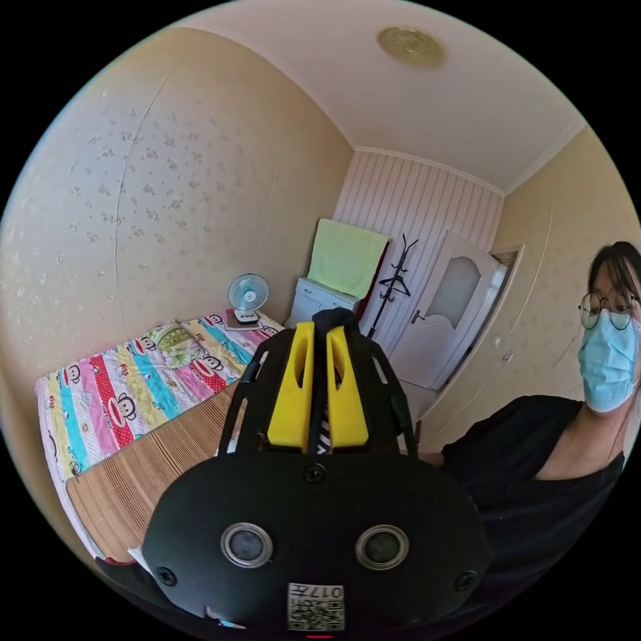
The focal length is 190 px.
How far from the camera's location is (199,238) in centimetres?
100.2

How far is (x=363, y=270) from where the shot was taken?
2037 millimetres

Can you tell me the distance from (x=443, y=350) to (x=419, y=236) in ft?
4.637

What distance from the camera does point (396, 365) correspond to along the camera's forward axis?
7.821 ft

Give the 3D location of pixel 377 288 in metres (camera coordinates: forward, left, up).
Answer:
(2.176, -0.644, 0.467)

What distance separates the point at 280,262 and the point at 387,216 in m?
1.342

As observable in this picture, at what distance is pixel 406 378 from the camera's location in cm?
240.0

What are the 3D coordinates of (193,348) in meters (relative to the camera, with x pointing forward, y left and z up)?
(1.008, 0.805, -0.129)

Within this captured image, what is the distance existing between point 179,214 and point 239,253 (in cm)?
60.1

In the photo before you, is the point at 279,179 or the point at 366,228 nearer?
the point at 279,179

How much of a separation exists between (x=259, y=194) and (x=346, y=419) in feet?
5.362

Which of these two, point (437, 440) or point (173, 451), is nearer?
point (173, 451)

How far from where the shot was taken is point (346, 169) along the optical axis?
187.4cm

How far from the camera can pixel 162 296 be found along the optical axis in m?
0.948

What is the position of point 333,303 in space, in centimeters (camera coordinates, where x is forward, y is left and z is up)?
(210.7, -11.1, 26.7)

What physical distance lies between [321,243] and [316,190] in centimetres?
61.8

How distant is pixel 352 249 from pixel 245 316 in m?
1.354

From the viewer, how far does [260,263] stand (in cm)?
162.5

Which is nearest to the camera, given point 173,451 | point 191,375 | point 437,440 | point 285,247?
point 173,451

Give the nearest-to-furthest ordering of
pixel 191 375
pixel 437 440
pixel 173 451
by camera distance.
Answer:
pixel 173 451, pixel 191 375, pixel 437 440

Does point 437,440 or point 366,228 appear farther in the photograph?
point 366,228

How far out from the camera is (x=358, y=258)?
6.598 feet

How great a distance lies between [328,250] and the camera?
211.5 centimetres
